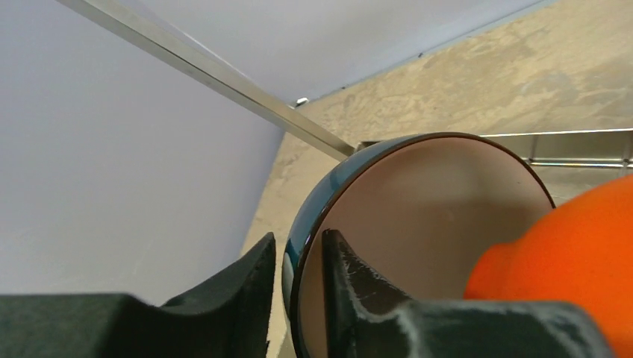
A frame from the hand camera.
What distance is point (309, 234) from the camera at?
13.2 centimetres
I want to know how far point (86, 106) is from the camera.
42.2 centimetres
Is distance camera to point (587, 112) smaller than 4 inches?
No
